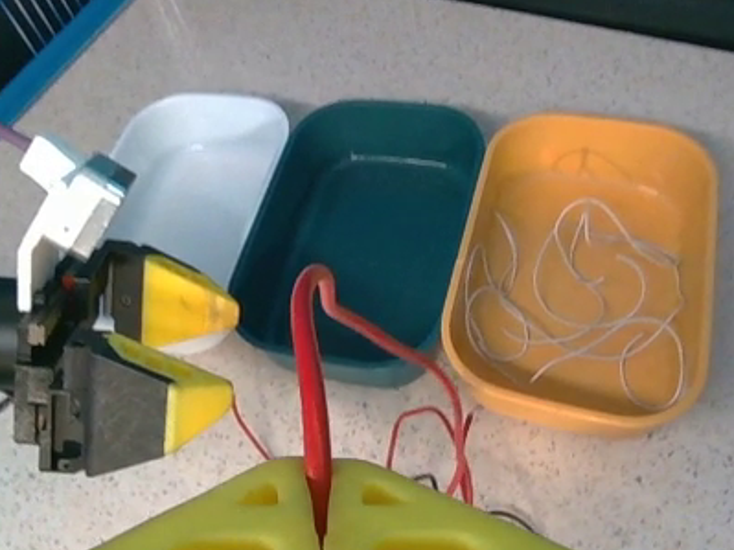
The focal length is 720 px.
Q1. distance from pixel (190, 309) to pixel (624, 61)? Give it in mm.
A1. about 490 mm

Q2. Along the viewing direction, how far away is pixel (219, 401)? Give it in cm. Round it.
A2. about 33 cm

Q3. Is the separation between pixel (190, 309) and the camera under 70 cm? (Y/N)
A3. Y

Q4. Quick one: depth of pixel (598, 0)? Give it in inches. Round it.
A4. about 27 in

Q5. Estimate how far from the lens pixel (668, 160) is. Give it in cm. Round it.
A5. about 56 cm

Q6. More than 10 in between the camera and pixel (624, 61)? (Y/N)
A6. Y

